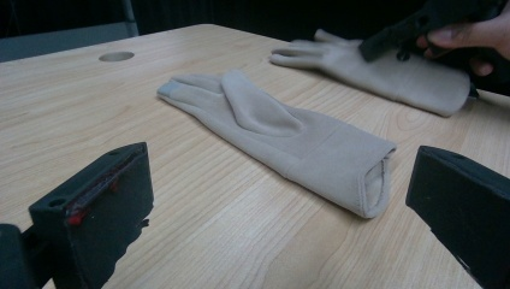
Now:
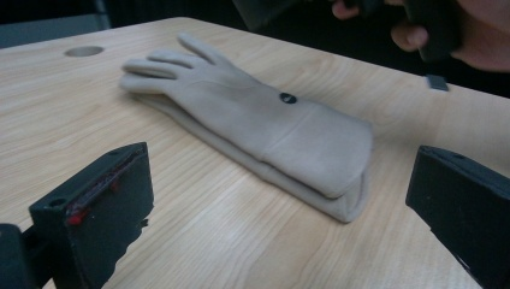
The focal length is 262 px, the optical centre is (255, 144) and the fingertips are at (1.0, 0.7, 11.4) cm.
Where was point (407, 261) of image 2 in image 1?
[428, 266]
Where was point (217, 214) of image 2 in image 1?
[239, 211]
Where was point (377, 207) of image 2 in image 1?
[398, 212]
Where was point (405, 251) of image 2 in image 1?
[427, 256]
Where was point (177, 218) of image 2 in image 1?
[200, 214]
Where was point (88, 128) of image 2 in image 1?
[120, 127]
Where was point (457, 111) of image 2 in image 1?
[486, 118]
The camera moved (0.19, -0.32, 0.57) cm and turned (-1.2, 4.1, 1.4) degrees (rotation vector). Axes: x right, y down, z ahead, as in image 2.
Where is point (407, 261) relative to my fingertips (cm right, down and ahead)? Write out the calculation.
Match in image 1: (428, 266)
Lens distortion: small
With the camera's turn undone = (428, 266) rotated by (1.2, -4.1, -1.4) degrees = (404, 251)
Shift in y = 251 - 261 = -10 px
Pixels from centre = 251 - 144 = 107 px
Depth = (focal length × move down - pixels from centre × move ahead) / shift = (262 × (-0.32) - 107 × 0.57) / (-10) = (-83.84 - 60.99) / (-10) = -144.83 / (-10) = 14.5 cm
Right of the camera ≈ 8.5 cm
Down from the camera ≈ 6.6 cm
Offset = (right, down, depth) - fingertips = (8.5, 6.6, 14.5) - (1.0, 0.7, 11.4) = (7.5, 5.9, 3.1) cm
Is that point where the fingertips would close? no
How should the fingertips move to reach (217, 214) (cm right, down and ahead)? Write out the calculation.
Match in image 1: (239, 211)
Lens distortion: small
With the camera's turn undone = (239, 211) rotated by (1.2, -4.1, -1.4) degrees = (222, 206)
Shift in y = 206 - 214 = -8 px, too small to triangulate
Depth ≈ 15.7 cm
Right of the camera = (x - centre x) × depth / focal length = (217 - 255) × 15.7 / 262 = -2.3 cm
Down from the camera = (y - centre y) × depth / focal length = (214 - 144) × 15.7 / 262 = 4.2 cm
Offset = (right, down, depth) - fingertips = (-2.3, 4.2, 15.7) - (1.0, 0.7, 11.4) = (-3.3, 3.5, 4.3) cm
Is that point where the fingertips would close? no
